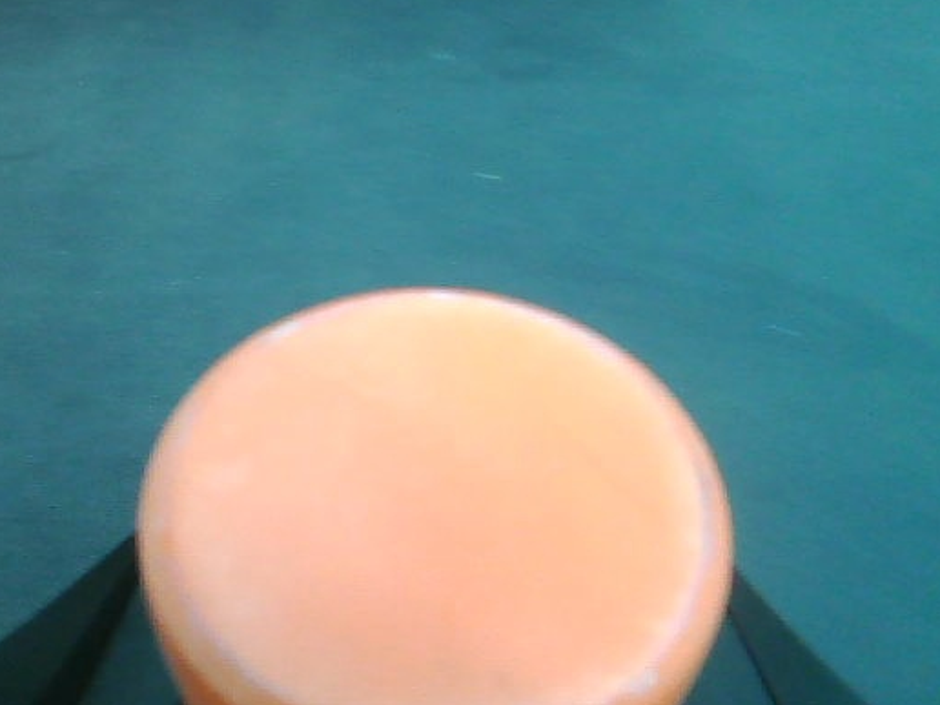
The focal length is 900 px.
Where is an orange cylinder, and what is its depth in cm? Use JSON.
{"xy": [436, 547], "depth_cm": 7.3}
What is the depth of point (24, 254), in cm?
45.5
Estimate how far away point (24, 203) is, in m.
0.480
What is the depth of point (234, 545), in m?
0.073
